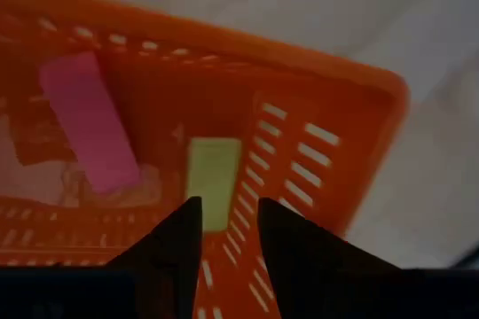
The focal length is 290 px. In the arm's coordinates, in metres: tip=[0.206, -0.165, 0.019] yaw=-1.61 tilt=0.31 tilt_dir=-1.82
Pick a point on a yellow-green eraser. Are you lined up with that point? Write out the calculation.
Yellow-green eraser: at (213, 171)
Going straight down, the gripper lands at: (214, 183)
Error right in the picture ≈ 0.000 m
Error up in the picture ≈ 0.006 m
Picture right, in the arm's axes = (cos(yaw), sin(yaw)) = (cos(-1.61), sin(-1.61)) = (-0.039, -0.999)
Picture up, in the arm's axes = (-sin(yaw), cos(yaw)) = (0.999, -0.039)
Move = error right × picture right + error up × picture up = 0.000 × (-0.039, -0.999) + 0.006 × (0.999, -0.039) = (0.006, 0.000) m
Target = tip + move = (0.206, -0.165) + (0.006, 0.000) = (0.212, -0.165) m
Length of the move = √(0.006² + 0.000²) = 0.006 m
Lined up (within 0.02 m)? 0.006 < 0.02, so yes
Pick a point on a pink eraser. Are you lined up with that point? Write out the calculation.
Pink eraser: at (89, 120)
Going straight down, the gripper lands at: (214, 183)
Error right in the picture ≈ -0.048 m
Error up in the picture ≈ 0.032 m
Picture right, in the arm's axes = (cos(yaw), sin(yaw)) = (cos(-1.61), sin(-1.61)) = (-0.039, -0.999)
Picture up, in the arm's axes = (-sin(yaw), cos(yaw)) = (0.999, -0.039)
Move = error right × picture right + error up × picture up = -0.048 × (-0.039, -0.999) + 0.032 × (0.999, -0.039) = (0.034, 0.047) m
Target = tip + move = (0.206, -0.165) + (0.034, 0.047) = (0.240, -0.118) m
Length of the move = √(0.034² + 0.047²) = 0.058 m
Lined up (within 0.02 m)? 0.058 ≥ 0.02, so no
